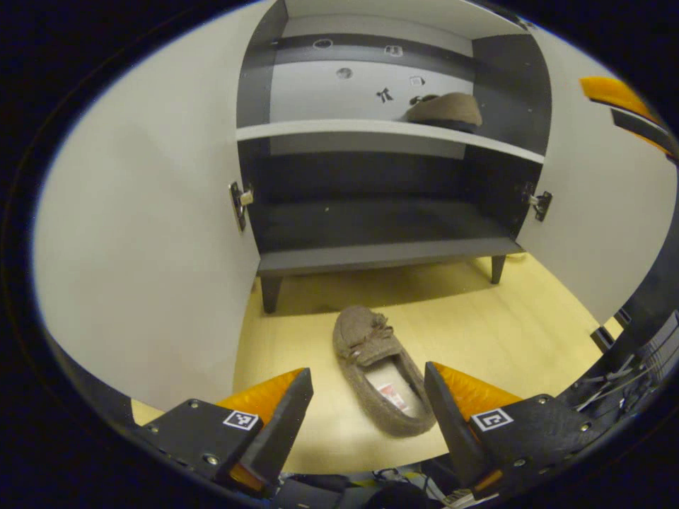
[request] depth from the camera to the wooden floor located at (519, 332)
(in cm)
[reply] 29.1 centimeters
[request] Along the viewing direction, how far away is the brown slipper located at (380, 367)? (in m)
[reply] 0.267 meters
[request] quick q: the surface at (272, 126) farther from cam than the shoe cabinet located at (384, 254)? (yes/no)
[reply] no
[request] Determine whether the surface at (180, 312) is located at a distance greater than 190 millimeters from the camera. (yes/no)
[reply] no
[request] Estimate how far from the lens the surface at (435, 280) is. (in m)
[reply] 0.434 meters
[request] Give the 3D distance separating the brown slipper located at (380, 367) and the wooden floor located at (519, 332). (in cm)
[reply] 27.2 centimeters
